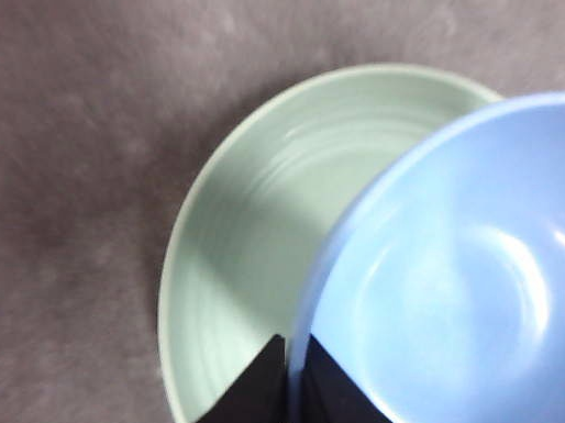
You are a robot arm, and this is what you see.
> Need depth of the spot at pixel <42, 18> from the camera. Use cm. Leave out the unit.
20.6
> Need the farther of the spot at pixel <483, 337> and the spot at pixel <246, 375> from the camera.
spot at pixel <483, 337>
> What depth would a depth sensor at the camera report for the spot at pixel <418, 73>? Use cm. Leave out the unit.
21.4
> What is the distance between the camera and the spot at pixel <316, 135>? Use cm. Leave out the unit.
21.5
> Depth estimate for the spot at pixel <119, 98>, please. Use cm. Leave out the unit.
20.8
> Work out how far the spot at pixel <155, 232> is from the camera's viewpoint. Use cm. Leave out the unit.
20.3
